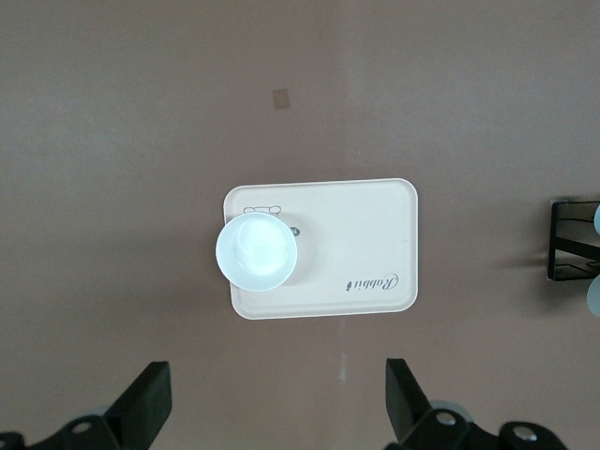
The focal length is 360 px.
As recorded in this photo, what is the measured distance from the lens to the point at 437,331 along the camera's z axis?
0.62 meters

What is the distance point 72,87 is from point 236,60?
0.25 meters

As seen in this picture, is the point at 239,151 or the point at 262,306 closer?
the point at 239,151

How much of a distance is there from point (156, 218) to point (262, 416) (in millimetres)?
391

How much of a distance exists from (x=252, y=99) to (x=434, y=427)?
531 millimetres

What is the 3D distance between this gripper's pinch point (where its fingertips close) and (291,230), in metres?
0.43

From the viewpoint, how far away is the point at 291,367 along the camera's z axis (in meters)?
0.63

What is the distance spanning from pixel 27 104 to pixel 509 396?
93.1cm

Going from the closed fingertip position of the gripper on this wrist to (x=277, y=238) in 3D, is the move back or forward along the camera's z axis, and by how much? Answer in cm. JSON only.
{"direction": "forward", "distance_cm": 40.4}

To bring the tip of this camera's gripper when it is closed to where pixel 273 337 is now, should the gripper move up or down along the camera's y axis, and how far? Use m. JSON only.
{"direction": "down", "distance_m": 0.123}

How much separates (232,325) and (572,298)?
0.58 metres

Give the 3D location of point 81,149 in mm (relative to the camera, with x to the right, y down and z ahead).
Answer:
(-346, -124, 562)

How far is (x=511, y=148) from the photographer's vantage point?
0.57 m

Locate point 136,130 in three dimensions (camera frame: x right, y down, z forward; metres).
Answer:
(-0.258, -0.152, 0.559)

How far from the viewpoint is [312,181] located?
0.57 m

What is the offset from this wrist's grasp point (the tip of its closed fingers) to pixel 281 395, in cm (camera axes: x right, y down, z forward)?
(-2.7, 22.9, 47.0)

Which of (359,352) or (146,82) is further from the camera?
(359,352)

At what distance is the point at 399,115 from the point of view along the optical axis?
0.56 metres

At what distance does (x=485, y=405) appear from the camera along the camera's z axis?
2.107ft

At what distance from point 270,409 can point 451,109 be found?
0.58m

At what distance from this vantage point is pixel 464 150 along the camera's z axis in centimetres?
57.0

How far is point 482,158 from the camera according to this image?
573mm

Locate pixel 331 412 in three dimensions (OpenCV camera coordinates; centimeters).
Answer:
(5.0, 32.4, 64.1)

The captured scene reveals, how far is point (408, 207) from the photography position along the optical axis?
0.58 metres

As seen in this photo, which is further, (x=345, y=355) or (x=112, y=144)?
(x=345, y=355)
